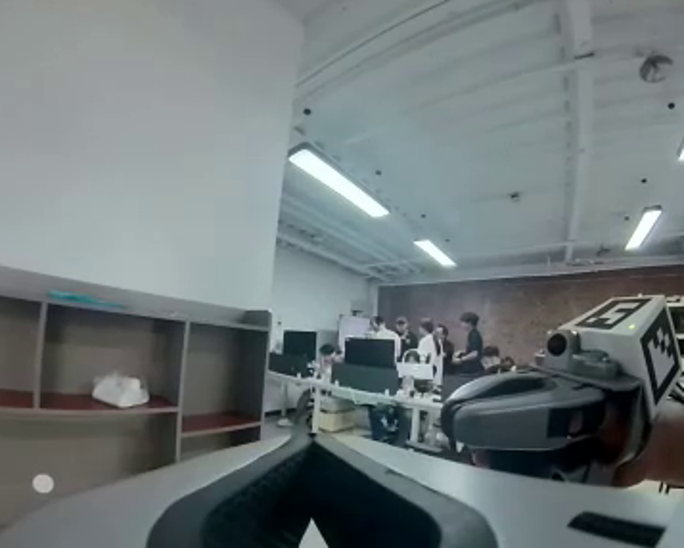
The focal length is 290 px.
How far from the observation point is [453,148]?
8.032ft

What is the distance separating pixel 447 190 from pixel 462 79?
1.548 m

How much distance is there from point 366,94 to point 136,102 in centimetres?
167.6

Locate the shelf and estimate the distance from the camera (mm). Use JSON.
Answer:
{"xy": [60, 374], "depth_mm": 450}

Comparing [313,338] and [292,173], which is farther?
[313,338]

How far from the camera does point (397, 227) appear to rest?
4111 mm

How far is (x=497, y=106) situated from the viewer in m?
1.895

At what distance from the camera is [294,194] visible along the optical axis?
3300 mm

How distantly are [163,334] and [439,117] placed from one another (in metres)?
2.335

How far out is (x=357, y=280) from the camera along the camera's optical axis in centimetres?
562.0

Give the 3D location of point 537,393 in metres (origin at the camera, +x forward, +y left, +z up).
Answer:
(0.170, -0.134, -0.079)

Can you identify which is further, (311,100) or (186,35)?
(311,100)

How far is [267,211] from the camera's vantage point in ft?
3.360

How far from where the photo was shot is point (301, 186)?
3127mm

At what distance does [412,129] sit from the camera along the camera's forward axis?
2246mm

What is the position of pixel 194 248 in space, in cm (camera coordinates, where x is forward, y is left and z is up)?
(77.9, 43.1, 8.0)

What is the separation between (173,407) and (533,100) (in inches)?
105.44

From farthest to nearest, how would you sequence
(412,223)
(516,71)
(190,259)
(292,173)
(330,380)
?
1. (412,223)
2. (330,380)
3. (292,173)
4. (516,71)
5. (190,259)
